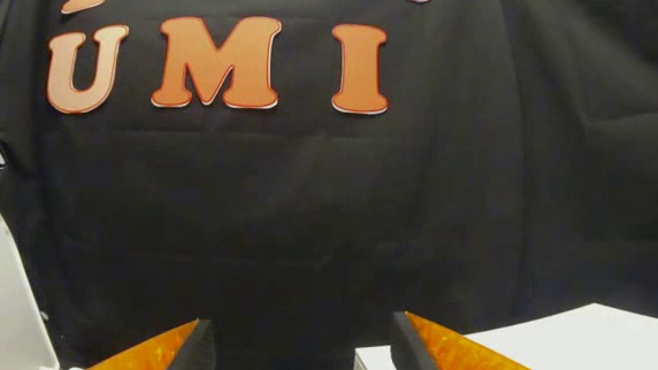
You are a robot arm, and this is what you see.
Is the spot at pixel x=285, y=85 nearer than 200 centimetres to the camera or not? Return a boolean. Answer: true
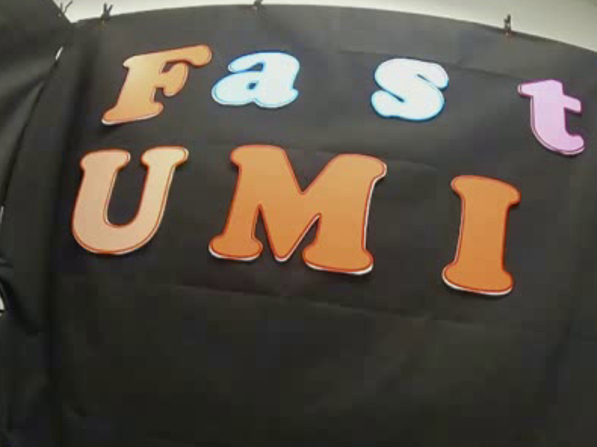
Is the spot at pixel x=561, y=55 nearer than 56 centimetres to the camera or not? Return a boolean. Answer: false
